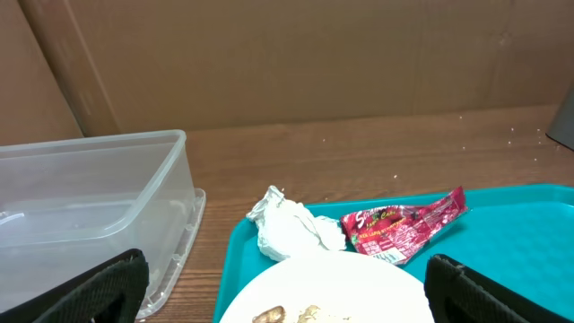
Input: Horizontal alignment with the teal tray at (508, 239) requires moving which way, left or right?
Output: Right.
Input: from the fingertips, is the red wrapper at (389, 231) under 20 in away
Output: Yes.
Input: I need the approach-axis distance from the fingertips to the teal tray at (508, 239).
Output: 16.2 cm.
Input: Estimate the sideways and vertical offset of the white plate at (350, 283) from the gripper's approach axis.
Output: 5.5 cm to the right; 13.5 cm down.
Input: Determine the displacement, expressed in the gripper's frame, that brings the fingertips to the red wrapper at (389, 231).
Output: 10.8 cm to the right; 12.9 cm down; 17.3 cm forward.
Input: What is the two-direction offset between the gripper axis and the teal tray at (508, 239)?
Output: 22.8 cm to the right; 12.9 cm down.
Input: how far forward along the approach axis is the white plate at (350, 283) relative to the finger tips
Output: 11.2 cm.
